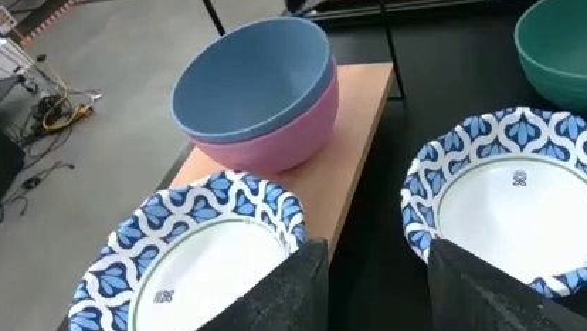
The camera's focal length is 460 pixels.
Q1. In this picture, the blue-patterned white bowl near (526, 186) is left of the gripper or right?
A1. right

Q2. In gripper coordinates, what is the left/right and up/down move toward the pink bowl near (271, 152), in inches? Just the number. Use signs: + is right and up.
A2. [-2.5, -2.0]

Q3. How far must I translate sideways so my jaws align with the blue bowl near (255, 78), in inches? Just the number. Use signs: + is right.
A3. -3.7

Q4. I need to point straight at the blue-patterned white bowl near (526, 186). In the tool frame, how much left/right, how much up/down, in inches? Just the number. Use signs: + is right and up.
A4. [6.0, -3.4]

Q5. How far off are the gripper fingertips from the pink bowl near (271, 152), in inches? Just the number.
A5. 10.7

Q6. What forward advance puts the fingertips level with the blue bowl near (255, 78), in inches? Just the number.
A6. 14.5

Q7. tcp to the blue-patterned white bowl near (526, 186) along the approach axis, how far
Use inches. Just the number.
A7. 10.8

